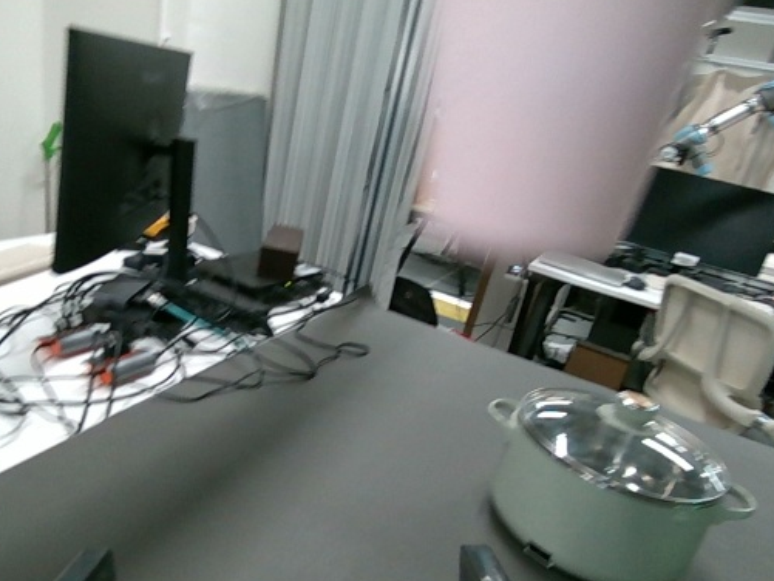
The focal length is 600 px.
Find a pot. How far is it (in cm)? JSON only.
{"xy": [609, 493], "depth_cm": 60.7}
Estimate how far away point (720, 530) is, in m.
0.822
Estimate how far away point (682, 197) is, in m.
2.279
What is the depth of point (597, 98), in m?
0.201
